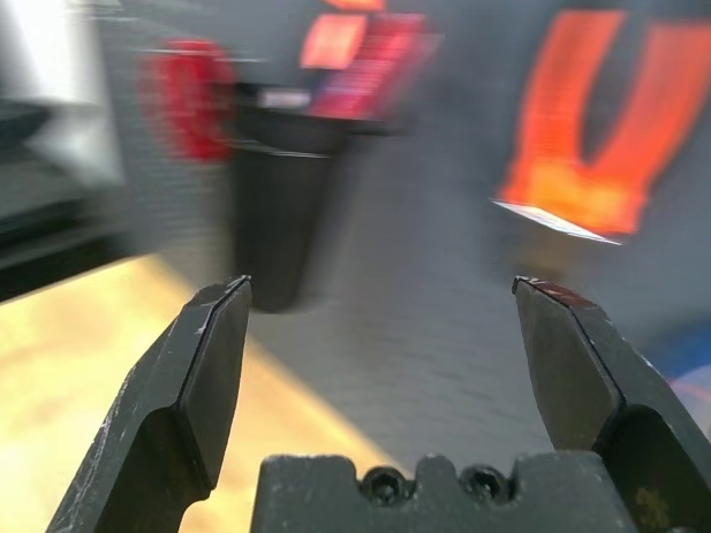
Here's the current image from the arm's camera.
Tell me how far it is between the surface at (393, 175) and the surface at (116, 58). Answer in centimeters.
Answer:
38.7 cm
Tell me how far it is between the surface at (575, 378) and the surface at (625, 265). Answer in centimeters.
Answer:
15.4 cm
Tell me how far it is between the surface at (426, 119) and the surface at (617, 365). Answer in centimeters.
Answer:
20.6 cm
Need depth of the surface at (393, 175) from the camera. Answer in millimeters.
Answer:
294 mm
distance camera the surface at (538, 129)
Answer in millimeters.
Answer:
210 mm
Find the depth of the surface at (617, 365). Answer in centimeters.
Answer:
8.5 cm
